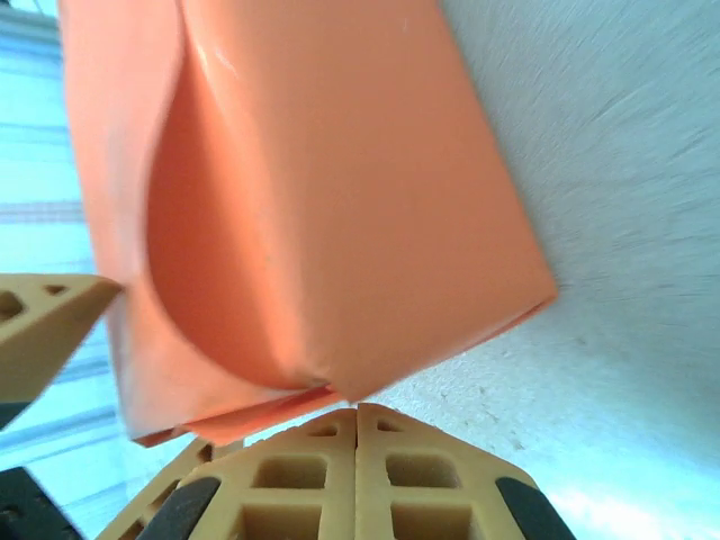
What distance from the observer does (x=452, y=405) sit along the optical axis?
0.135 metres

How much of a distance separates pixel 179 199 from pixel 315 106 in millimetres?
30

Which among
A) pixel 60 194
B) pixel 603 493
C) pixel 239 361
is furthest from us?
pixel 60 194

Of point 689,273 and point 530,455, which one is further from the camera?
point 530,455

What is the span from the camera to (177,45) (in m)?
0.075

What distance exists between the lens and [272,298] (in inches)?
2.69

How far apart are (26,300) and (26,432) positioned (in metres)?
0.592

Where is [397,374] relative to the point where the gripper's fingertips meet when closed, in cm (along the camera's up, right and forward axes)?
(1.6, 0.6, -2.1)

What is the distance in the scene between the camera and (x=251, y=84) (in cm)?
7.0

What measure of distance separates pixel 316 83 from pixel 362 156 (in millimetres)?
15

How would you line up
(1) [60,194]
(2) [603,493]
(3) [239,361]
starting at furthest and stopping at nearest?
(1) [60,194] > (2) [603,493] > (3) [239,361]

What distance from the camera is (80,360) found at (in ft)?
2.025

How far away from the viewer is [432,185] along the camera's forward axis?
0.087m

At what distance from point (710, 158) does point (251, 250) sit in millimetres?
84

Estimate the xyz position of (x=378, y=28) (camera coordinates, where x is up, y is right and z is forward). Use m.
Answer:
(0.049, 0.004, 0.091)

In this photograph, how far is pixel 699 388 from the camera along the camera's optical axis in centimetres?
8.5

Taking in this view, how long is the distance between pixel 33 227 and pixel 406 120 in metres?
0.679

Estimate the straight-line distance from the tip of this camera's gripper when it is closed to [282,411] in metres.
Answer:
0.018

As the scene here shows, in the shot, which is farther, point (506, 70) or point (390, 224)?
point (506, 70)

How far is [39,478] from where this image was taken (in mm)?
588

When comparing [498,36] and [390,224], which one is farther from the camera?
[498,36]

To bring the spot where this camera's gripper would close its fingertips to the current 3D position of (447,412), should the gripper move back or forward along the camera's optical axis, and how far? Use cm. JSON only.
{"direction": "forward", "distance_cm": 4.3}

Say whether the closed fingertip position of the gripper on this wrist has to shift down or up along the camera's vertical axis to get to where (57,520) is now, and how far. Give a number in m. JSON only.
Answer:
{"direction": "down", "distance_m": 0.056}

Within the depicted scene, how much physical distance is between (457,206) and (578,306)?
0.131ft

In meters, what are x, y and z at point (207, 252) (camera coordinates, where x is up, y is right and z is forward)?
(0.003, -0.027, 0.080)

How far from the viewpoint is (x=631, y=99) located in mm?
89

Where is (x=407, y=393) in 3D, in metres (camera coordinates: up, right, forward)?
(-0.043, 0.017, 0.150)
